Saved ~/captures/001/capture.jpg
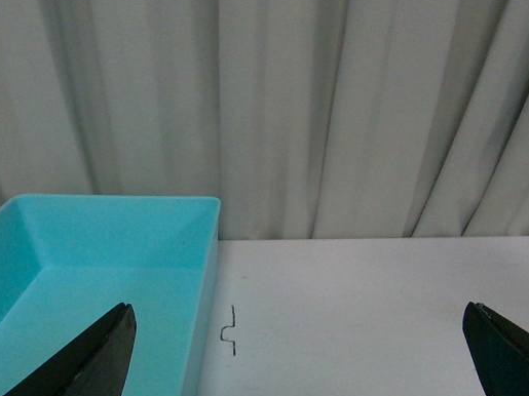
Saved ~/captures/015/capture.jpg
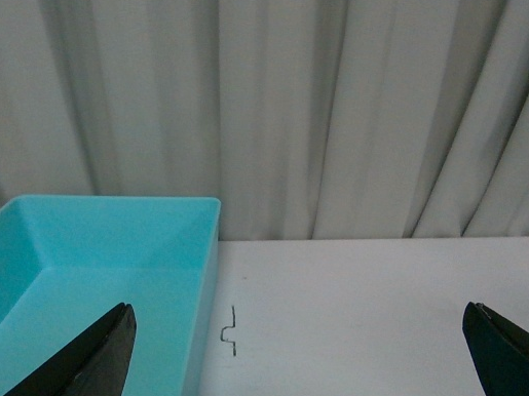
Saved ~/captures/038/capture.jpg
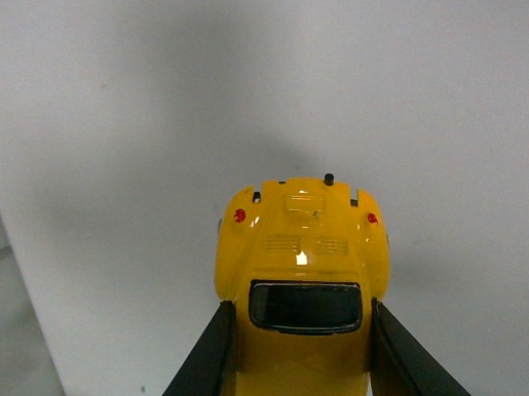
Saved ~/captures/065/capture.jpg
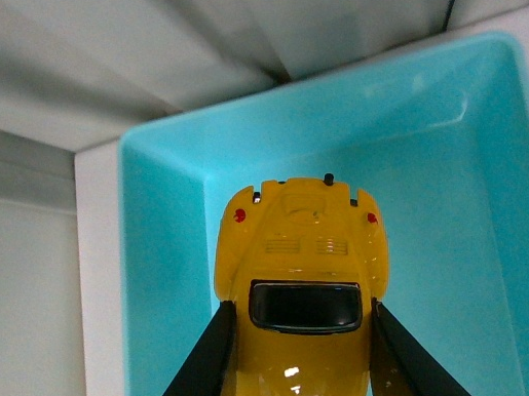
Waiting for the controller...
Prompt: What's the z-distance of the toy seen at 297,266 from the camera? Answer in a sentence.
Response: The toy seen at 297,266 is at a depth of 3.6 inches.

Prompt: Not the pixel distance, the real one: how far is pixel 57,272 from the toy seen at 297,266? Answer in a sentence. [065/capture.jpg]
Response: Between pixel 57,272 and the toy seen at 297,266, the distance is 14.3 inches.

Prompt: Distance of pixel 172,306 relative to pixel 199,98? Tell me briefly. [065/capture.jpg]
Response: From pixel 199,98 to pixel 172,306 it is 6.3 inches.

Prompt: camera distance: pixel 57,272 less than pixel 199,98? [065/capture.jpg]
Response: No.

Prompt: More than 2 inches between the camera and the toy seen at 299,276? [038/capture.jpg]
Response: Yes.

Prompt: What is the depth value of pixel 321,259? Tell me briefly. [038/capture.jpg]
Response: Pixel 321,259 has a depth from the camera of 3.6 inches.

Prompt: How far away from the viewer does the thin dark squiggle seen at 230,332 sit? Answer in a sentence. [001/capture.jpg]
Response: From where the picture was taken, the thin dark squiggle seen at 230,332 is about 16.6 inches away.

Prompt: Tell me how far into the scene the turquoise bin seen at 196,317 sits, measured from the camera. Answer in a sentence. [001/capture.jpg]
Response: From the lens, the turquoise bin seen at 196,317 is about 12.3 inches away.

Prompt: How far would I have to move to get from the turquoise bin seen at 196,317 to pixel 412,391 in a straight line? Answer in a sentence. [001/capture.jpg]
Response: The turquoise bin seen at 196,317 and pixel 412,391 sit about 8.4 inches from each other.

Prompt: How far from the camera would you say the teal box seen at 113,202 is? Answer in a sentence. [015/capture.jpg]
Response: Seen from the camera, the teal box seen at 113,202 lies at a depth of 18.3 inches.

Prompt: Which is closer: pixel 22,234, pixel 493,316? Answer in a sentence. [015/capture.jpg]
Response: Looking at pixel 22,234 and pixel 493,316, what sits nearer the lens is pixel 493,316.

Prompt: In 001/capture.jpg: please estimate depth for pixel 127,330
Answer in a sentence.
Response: Seen from the camera, pixel 127,330 lies at a depth of 3.7 inches.

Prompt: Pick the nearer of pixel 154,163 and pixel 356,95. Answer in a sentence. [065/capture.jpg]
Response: Out of pixel 154,163 and pixel 356,95, closest to the camera is pixel 356,95.

